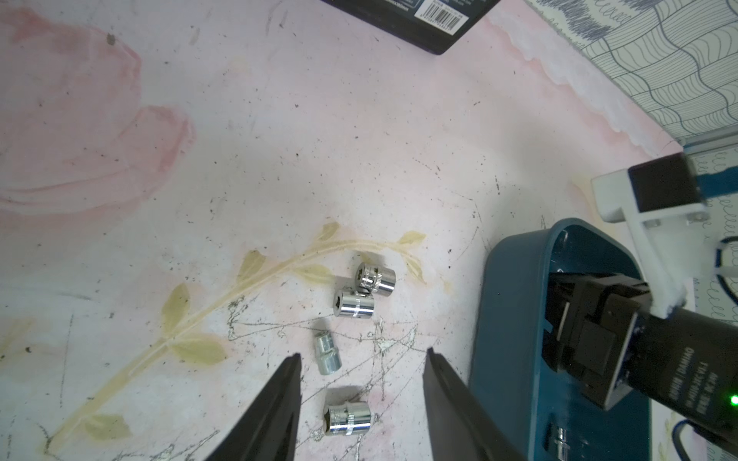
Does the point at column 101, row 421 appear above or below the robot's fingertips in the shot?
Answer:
In the shot, the point at column 101, row 421 is below the robot's fingertips.
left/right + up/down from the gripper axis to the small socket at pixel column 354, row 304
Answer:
Shift 6 mm to the left and 39 mm down.
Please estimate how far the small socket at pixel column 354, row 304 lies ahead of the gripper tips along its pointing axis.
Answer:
That'd be 74 mm.
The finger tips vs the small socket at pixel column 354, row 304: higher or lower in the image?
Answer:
The finger tips are lower in the image.
